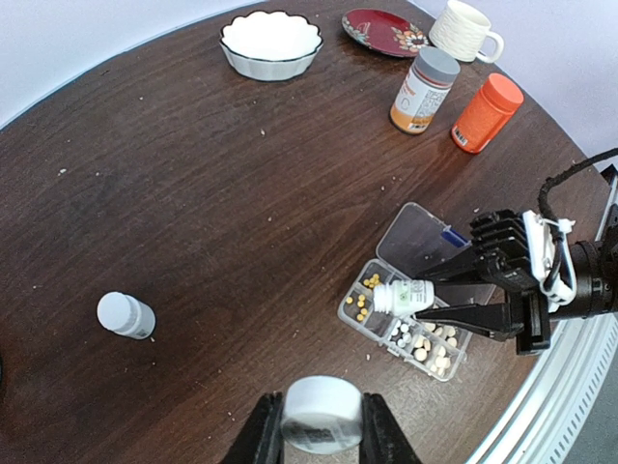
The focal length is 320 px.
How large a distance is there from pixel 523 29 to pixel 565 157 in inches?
11.10

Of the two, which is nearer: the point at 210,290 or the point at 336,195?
the point at 210,290

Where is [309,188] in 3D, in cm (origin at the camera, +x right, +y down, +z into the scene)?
(-0.9, -5.6, 33.9)

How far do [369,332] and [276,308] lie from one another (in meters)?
0.085

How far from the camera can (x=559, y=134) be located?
0.482 metres

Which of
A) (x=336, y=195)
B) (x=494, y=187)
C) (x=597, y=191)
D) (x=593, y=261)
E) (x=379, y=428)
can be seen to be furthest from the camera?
(x=597, y=191)

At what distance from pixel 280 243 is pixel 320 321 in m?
0.083

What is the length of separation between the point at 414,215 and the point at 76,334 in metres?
0.371

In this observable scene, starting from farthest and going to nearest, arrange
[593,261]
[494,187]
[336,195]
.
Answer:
[494,187], [336,195], [593,261]

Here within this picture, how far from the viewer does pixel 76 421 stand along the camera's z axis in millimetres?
210

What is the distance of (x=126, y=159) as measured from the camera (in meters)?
0.320

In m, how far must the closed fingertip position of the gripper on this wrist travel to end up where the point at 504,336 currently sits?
0.172

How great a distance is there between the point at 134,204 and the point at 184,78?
0.199 meters

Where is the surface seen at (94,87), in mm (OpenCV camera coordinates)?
(-323, -222, 357)

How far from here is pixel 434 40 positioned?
49.9cm

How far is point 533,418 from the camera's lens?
0.273 m

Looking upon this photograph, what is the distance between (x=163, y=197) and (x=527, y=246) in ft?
1.046

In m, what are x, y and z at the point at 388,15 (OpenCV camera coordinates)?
(0.133, -0.422, 0.500)

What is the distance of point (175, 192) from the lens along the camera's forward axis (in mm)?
314

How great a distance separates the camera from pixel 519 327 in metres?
0.182

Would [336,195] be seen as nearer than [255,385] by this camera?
No

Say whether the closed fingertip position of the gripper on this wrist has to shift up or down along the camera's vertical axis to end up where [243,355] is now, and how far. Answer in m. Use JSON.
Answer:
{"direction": "down", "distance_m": 0.045}

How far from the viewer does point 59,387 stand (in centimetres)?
21.8

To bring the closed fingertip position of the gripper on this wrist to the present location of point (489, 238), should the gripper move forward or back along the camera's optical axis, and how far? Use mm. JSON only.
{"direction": "forward", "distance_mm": 54}

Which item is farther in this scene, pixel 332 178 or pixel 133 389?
pixel 332 178

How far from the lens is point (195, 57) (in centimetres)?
40.1

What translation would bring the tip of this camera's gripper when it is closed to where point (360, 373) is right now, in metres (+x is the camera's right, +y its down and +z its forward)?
(0.037, 0.065, 0.181)
